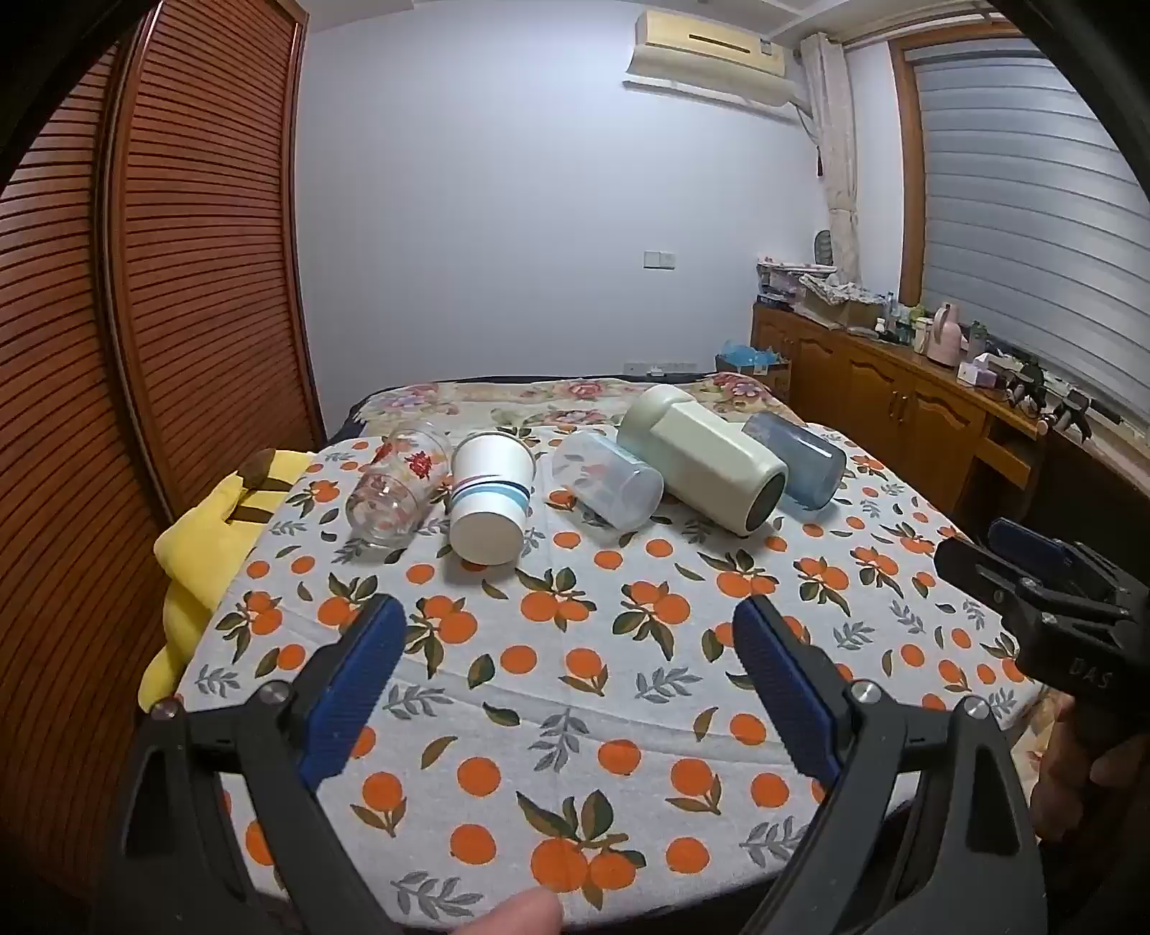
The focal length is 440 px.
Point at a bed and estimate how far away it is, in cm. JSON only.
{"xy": [727, 402], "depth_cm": 137.7}
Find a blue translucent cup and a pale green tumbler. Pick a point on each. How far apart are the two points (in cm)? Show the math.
Blue translucent cup: at (798, 460), depth: about 36.6 cm
Pale green tumbler: at (701, 460), depth: about 33.0 cm
Difference in the image plane: about 10.8 cm
Depth difference = 36.6 - 33.0 = 3.6 cm
Total distance = sqrt(difference in the image plane^2 + depth difference^2) = sqrt(10.8^2 + 3.6^2) = 11.4 cm
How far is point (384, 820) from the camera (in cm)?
14.3
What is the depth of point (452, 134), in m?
1.592
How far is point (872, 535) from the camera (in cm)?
33.8
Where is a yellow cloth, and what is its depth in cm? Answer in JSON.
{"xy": [209, 546], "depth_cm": 39.5}
